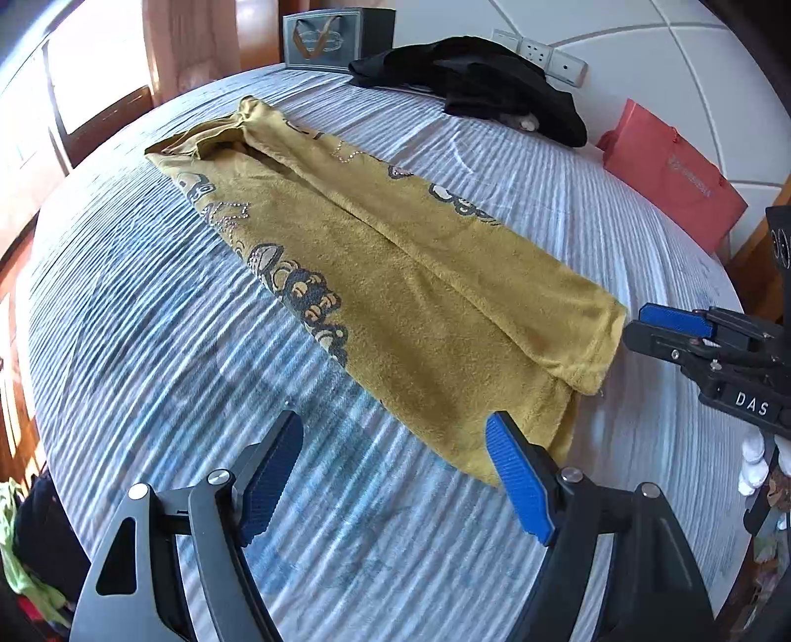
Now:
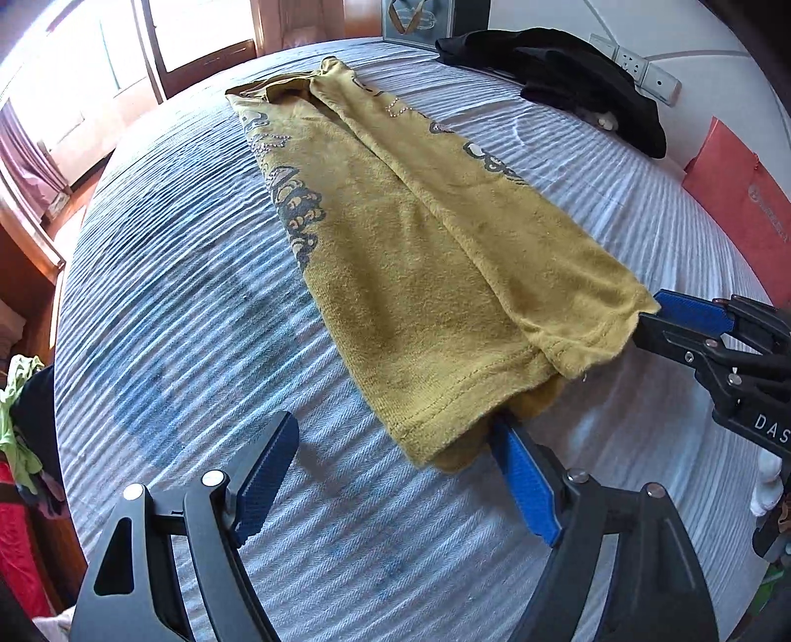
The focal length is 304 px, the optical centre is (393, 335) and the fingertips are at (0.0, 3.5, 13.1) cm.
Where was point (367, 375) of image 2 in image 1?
[450, 448]
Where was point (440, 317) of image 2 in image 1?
[482, 376]
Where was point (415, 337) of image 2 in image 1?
[469, 400]
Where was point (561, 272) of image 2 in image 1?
[552, 304]
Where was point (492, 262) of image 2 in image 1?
[507, 316]
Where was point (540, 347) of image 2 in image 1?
[562, 378]
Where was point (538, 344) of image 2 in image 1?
[560, 376]
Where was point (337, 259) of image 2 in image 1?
[376, 347]
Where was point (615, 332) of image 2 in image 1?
[606, 346]
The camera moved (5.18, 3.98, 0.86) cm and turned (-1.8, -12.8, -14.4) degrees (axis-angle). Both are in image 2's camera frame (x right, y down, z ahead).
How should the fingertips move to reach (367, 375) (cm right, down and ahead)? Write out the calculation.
Match in image 1: (450, 448)
Lens distortion: small
With the camera's turn undone = (450, 448) rotated by (1.8, 12.8, 14.4) degrees = (491, 463)
Shift in x = 491 − 367 = 124 px
Pixels from centre = 491 − 393 = 98 px
Depth = (focal length × move right − pixels from centre × move ahead) ÷ shift = (304 × 5.18 − 98 × 0.86) ÷ 124 = (1574.72 − 84.28) ÷ 124 = 1490.44 ÷ 124 = 12.0 cm
Right of the camera = (x − centre x) × depth ÷ focal length = (367 − 393) × 12.0 ÷ 304 = -1.0 cm
Down from the camera = (y − centre y) × depth ÷ focal length = (375 − 335) × 12.0 ÷ 304 = 1.6 cm
Offset = (right, down, depth) − fingertips = (-1.0, 1.6, 12.0) − (0.0, 3.5, 13.1) = (-1.0, -1.9, -1.1) cm
Between the fingers? no
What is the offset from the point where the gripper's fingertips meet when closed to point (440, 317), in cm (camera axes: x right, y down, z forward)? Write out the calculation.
Match in image 1: (482, 376)
Lens distortion: small
With the camera's turn undone = (482, 376) rotated by (1.8, 12.8, 14.4) degrees = (547, 401)
Shift in x = 547 − 440 = 107 px
Pixels from centre = 547 − 393 = 154 px
Depth = (focal length × move right − pixels from centre × move ahead) ÷ shift = (304 × 5.18 − 154 × 0.86) ÷ 107 = (1574.72 − 132.44) ÷ 107 = 1442.28 ÷ 107 = 13.5 cm
Right of the camera = (x − centre x) × depth ÷ focal length = (440 − 393) × 13.5 ÷ 304 = 2.1 cm
Down from the camera = (y − centre y) × depth ÷ focal length = (317 − 335) × 13.5 ÷ 304 = -0.8 cm
Offset = (right, down, depth) − fingertips = (2.1, -0.8, 13.5) − (0.0, 3.5, 13.1) = (2.1, -4.3, 0.4) cm
Between the fingers? no
